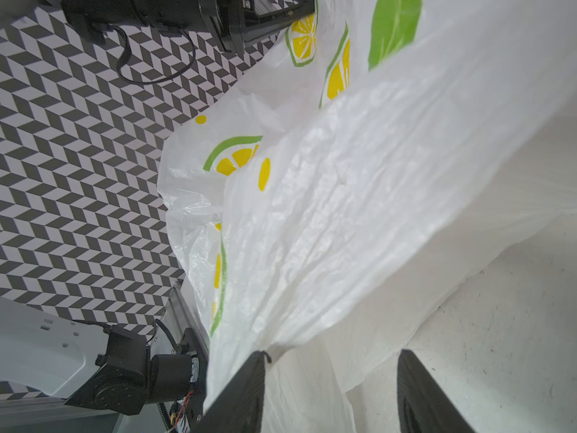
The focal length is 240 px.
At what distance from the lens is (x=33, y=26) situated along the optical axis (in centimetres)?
45.1

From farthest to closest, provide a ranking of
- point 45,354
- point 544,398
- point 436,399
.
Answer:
point 45,354
point 544,398
point 436,399

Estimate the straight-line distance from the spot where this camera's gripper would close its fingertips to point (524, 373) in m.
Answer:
0.129

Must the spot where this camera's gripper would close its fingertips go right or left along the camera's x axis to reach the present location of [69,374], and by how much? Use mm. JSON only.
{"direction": "left", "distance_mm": 249}

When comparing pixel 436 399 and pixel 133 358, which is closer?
pixel 436 399

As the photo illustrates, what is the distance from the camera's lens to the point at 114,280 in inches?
22.48

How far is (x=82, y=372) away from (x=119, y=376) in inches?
1.51

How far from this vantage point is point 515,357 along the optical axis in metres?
0.126

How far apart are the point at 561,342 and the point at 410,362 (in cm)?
11.1

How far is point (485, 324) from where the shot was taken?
0.141 m

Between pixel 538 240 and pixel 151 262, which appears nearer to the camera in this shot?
pixel 538 240

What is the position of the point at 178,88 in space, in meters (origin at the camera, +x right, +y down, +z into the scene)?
(-0.250, -0.275, 0.590)

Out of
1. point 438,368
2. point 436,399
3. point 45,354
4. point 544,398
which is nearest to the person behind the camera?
point 436,399

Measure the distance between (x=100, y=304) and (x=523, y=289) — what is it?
0.710 meters

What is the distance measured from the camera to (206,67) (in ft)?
2.018

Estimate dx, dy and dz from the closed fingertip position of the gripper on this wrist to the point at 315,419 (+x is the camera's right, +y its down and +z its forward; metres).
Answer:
(0.016, 0.116, 0.117)

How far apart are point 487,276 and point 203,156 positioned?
0.771ft

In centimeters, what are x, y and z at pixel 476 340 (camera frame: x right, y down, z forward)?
(11.9, 7.3, 14.1)

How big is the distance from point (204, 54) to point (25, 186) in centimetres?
43.2

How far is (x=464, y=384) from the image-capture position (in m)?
0.140

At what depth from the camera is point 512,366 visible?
0.126 m

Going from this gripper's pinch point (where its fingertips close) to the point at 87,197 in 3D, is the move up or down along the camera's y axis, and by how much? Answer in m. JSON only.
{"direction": "up", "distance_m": 0.086}

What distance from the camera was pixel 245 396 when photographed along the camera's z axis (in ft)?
0.237

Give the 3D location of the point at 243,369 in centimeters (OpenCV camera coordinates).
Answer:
(-1.4, 4.7, 8.1)

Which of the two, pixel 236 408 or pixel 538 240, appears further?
pixel 538 240

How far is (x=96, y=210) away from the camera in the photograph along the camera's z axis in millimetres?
539

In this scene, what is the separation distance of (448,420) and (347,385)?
0.166 m
